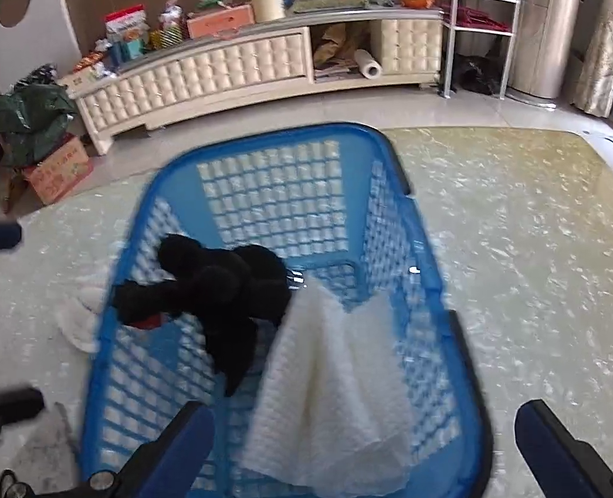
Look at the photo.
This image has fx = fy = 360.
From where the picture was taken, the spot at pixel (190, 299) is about 0.194 meters away.
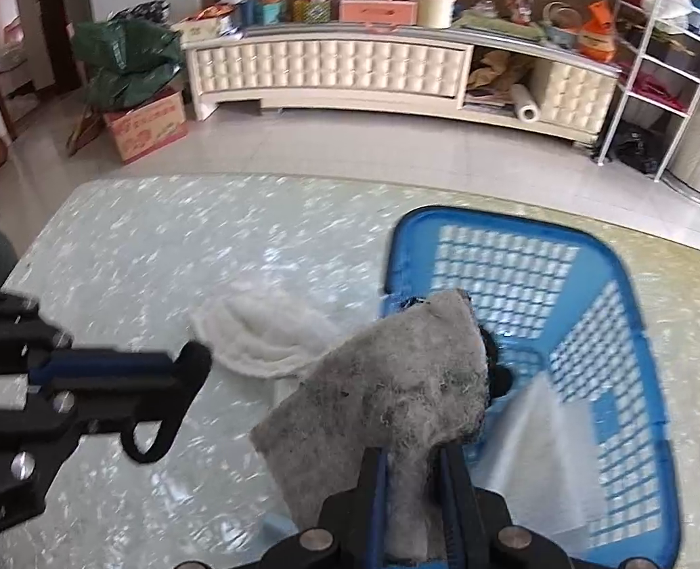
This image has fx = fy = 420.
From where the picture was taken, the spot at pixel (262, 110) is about 1.520 meters away.
